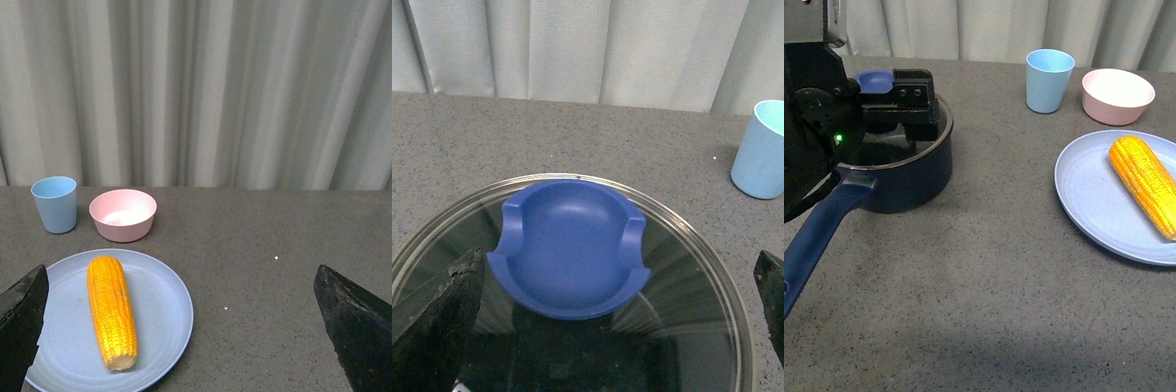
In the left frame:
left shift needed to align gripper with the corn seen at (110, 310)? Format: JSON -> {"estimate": true}
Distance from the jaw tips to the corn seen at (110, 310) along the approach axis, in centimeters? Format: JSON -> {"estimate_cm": 18.6}
